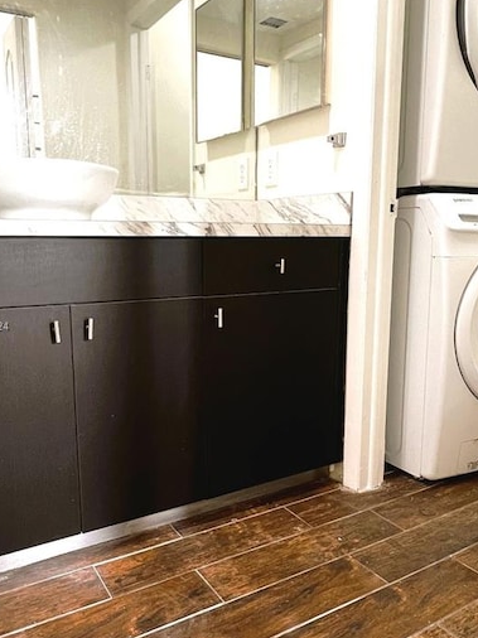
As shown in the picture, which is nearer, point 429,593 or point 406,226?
point 429,593

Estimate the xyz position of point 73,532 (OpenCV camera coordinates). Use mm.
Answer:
(-407, 528, 1312)

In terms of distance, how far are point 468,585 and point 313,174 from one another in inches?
50.9

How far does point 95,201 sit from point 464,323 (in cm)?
113

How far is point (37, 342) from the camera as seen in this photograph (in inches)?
47.8

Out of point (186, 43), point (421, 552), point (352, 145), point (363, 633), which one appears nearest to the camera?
point (363, 633)

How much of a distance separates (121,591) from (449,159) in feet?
4.97

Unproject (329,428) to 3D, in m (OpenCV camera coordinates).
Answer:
(0.30, 0.35, 1.71)

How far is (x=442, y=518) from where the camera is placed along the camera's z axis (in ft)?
4.99

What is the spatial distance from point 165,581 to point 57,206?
0.92m

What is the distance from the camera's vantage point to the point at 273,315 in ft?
5.08

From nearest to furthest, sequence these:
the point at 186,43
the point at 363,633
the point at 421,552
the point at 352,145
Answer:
1. the point at 363,633
2. the point at 421,552
3. the point at 352,145
4. the point at 186,43

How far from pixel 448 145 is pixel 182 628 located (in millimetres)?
1500

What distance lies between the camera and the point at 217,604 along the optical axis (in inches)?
45.4

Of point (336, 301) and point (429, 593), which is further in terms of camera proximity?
point (336, 301)

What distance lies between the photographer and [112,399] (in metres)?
1.33

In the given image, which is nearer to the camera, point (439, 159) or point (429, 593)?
point (429, 593)

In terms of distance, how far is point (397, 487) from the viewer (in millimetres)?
1725

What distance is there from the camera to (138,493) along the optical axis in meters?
1.39

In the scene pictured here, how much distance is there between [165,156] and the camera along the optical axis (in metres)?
1.88

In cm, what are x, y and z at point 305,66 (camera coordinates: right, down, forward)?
(23, -86, 183)

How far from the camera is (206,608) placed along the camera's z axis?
1.14m

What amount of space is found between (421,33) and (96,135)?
1.06m
